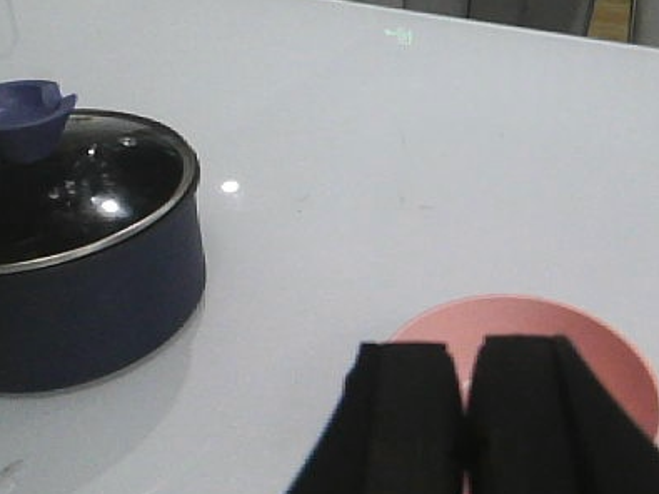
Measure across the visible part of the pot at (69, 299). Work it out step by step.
True size: about 13.3 cm
Edges: (61, 139), (61, 388)
Apparent size = 388 - 139 = 249 px
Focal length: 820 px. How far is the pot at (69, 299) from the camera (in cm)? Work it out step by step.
Distance = focal length * true size / apparent size = 820 * 13.3 / 249 = 43.8 cm
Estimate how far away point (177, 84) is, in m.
0.783
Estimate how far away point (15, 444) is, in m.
0.409
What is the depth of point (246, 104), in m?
0.750
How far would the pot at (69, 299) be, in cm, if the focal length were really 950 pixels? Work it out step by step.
Distance = focal length * true size / apparent size = 950 * 13.3 / 249 = 50.7 cm
